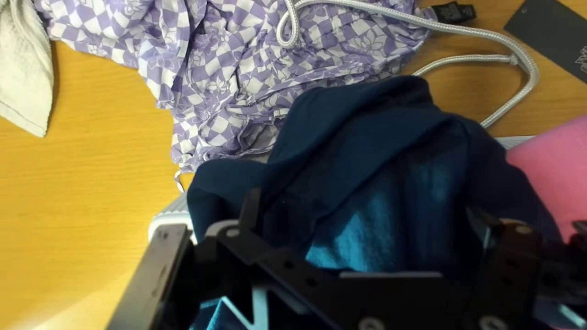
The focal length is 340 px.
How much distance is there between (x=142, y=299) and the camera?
0.279 feet

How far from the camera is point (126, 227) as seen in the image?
42.7cm

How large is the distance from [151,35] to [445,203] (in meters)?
0.302

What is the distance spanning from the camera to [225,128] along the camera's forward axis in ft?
1.082

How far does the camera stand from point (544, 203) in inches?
6.35

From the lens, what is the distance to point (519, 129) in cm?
32.1

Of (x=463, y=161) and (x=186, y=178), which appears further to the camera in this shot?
(x=186, y=178)

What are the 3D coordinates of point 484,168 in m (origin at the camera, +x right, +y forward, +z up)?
(0.089, 0.155, -0.002)

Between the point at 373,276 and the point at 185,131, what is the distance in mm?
302

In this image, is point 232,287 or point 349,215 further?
point 349,215

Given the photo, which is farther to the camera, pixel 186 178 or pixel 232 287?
pixel 186 178

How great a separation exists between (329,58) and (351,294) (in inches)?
10.86

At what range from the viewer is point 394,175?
0.153m

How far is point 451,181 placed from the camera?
0.147 meters

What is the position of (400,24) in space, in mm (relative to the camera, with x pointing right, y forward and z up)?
(97, 303, 127)

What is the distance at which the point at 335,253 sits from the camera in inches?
6.04

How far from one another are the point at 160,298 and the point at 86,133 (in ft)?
1.284

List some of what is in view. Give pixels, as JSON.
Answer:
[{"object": "white cord", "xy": [533, 75]}]
